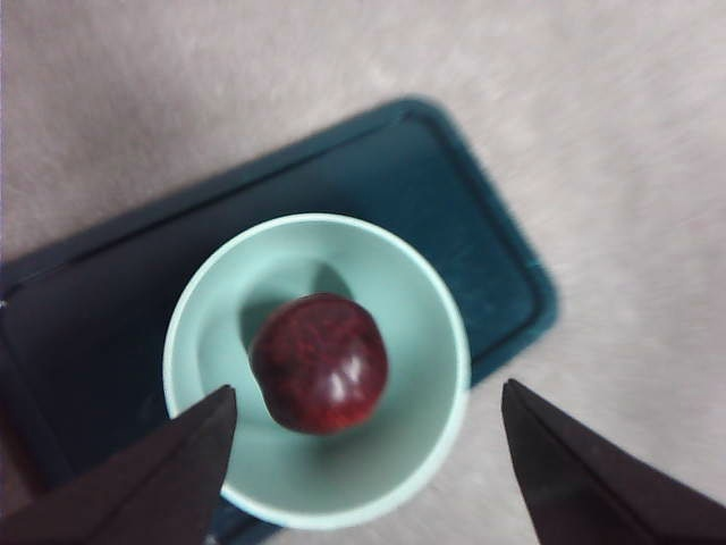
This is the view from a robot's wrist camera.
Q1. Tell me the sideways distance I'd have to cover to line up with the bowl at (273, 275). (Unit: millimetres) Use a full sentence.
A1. The lateral move that lines the hand up with the bowl at (273, 275) is 49 millimetres left.

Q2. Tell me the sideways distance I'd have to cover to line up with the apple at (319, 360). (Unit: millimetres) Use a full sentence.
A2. The lateral move that lines the hand up with the apple at (319, 360) is 22 millimetres left.

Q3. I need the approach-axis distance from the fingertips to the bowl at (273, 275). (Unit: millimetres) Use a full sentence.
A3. The forward distance from the fingertips along the gripper's axis to the bowl at (273, 275) is 133 millimetres.

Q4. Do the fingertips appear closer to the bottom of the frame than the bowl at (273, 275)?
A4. Yes.

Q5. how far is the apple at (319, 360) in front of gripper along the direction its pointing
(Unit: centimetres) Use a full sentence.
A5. Along the gripper's pointing direction, the apple at (319, 360) lies ahead of the fingertips by 7.8 centimetres.

